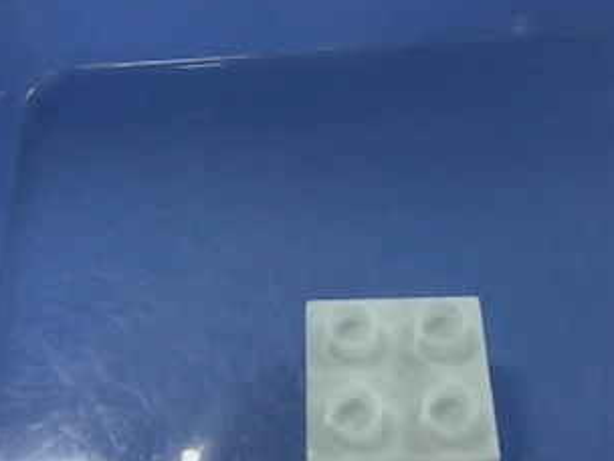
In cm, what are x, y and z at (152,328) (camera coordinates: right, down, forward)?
(-3.2, 2.0, 19.2)

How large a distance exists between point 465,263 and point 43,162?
3.92 inches

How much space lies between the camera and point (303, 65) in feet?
0.770

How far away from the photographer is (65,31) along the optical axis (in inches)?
9.05

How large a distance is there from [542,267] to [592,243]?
13mm

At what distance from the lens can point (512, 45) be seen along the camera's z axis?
236 mm

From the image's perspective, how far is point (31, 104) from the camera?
0.230 m

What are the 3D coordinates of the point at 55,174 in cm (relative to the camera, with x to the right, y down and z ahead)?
(-5.8, -1.3, 21.7)

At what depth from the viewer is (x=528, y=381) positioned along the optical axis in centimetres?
18.3

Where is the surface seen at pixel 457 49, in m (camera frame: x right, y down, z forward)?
(0.038, -0.046, 0.236)

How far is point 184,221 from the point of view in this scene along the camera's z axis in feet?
0.683

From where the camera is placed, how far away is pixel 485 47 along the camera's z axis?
236mm

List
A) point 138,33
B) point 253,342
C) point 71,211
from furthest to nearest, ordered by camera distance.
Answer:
point 138,33 > point 71,211 > point 253,342

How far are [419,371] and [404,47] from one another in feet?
0.336

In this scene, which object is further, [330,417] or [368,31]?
[368,31]

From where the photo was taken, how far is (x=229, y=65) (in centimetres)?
23.6

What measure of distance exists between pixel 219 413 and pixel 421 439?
4.4cm

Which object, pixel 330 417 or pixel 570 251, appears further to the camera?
pixel 570 251

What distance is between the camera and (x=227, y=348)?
189mm

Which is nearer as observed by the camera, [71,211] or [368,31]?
[71,211]

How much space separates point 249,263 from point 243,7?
67mm

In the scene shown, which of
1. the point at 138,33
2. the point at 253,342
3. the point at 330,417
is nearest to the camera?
the point at 330,417
